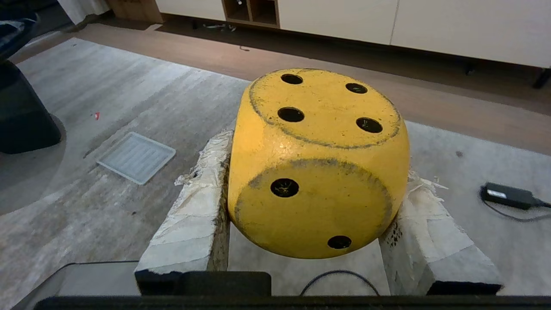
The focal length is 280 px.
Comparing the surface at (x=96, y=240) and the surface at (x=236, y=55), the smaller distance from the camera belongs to the surface at (x=96, y=240).
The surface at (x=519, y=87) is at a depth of 1.2 m.
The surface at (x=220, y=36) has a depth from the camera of 1.8 m.
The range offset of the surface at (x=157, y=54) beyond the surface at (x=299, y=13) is 0.3 m.
